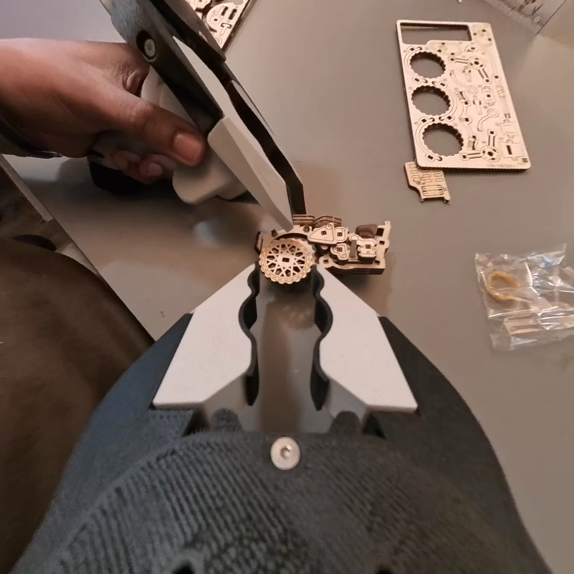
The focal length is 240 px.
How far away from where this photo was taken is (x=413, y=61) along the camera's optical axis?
8.84 inches

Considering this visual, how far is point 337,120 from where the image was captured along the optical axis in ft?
0.69

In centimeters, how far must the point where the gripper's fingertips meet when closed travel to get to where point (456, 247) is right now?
13.0

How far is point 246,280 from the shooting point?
114 mm

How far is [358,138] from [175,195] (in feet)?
0.52

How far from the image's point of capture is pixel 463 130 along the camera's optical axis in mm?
200

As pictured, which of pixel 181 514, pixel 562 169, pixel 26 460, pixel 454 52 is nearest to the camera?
pixel 181 514

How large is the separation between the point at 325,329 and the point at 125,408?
0.07 m

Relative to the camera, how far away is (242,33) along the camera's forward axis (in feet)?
0.77

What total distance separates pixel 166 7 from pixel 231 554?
19.3 centimetres

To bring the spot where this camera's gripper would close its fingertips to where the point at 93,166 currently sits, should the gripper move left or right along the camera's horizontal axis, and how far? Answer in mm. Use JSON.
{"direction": "left", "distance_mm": 138}

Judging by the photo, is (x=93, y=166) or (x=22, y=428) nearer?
(x=22, y=428)

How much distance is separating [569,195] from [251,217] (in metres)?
0.25

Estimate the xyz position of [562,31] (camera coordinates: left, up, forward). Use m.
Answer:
(-0.264, 0.245, 0.231)

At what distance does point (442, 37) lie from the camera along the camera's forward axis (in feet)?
0.76

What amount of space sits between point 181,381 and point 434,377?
0.07 metres

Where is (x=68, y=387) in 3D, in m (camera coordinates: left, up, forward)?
(0.131, -0.061, 0.145)

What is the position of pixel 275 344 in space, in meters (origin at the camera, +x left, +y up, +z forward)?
(0.008, -0.039, 0.164)

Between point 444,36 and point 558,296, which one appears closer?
point 558,296

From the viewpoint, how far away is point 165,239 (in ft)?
0.60

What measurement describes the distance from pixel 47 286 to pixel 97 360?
0.226 ft

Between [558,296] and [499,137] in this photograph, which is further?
[499,137]

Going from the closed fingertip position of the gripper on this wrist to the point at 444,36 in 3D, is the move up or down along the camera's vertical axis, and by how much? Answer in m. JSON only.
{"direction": "up", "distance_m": 0.226}

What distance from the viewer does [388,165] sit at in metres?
0.20

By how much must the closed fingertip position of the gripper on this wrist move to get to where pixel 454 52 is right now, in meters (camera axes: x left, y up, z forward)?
(-0.154, 0.201, 0.069)

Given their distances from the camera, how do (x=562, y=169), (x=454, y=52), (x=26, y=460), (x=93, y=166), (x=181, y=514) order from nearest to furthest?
(x=181, y=514) → (x=26, y=460) → (x=93, y=166) → (x=562, y=169) → (x=454, y=52)

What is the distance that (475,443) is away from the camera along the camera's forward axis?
0.06m
